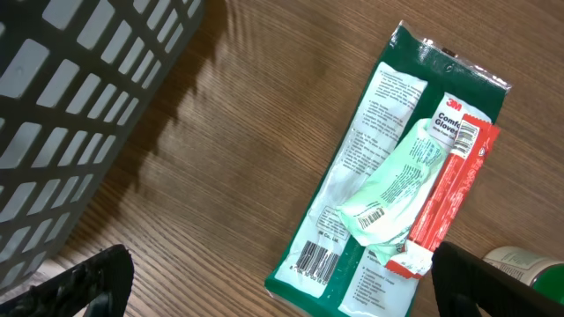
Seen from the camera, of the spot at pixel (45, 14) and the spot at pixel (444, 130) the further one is the spot at pixel (444, 130).
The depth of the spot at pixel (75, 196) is 24.6 cm.
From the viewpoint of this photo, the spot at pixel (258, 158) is 28.9 cm away.
